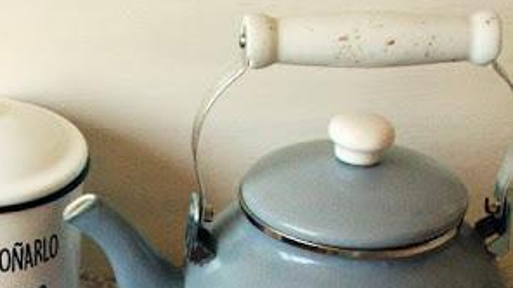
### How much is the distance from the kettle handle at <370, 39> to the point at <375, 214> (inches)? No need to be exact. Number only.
4

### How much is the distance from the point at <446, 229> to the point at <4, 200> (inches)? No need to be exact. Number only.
9

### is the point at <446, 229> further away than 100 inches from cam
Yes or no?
No

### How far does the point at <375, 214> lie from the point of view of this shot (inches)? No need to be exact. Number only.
46

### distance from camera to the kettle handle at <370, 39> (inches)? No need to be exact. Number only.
47

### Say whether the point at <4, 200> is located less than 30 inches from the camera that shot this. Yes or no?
No

